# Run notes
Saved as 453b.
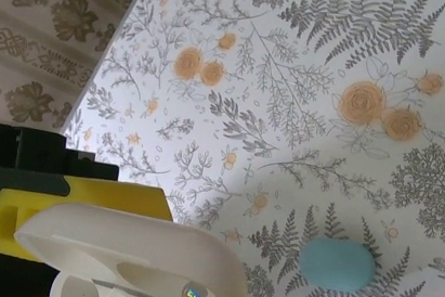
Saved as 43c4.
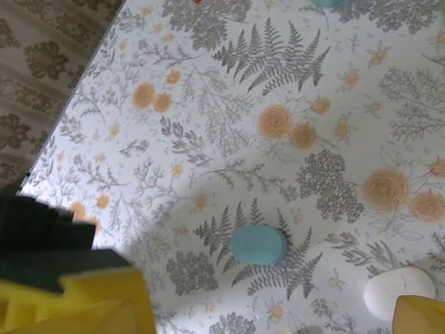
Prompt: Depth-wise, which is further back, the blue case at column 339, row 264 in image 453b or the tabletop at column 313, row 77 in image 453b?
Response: tabletop

